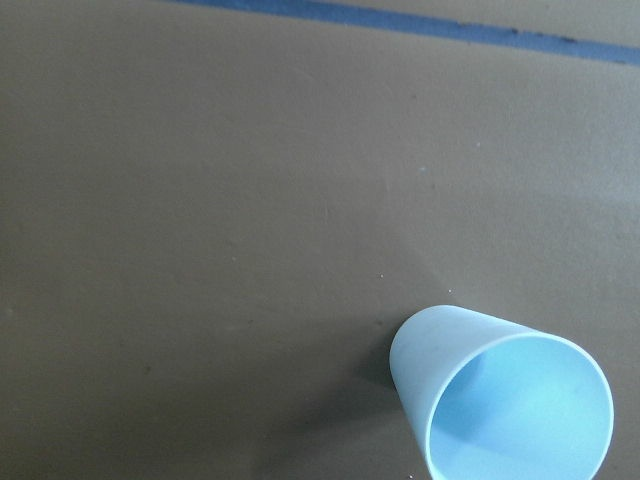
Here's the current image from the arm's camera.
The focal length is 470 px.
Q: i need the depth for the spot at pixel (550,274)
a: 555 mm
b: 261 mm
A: b: 261 mm
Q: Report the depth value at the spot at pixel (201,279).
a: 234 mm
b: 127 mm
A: a: 234 mm
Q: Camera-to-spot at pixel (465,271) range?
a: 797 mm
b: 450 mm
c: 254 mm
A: c: 254 mm
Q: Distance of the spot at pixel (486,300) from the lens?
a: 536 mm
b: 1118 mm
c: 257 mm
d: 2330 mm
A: c: 257 mm
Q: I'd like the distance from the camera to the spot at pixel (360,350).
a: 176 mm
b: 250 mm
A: b: 250 mm
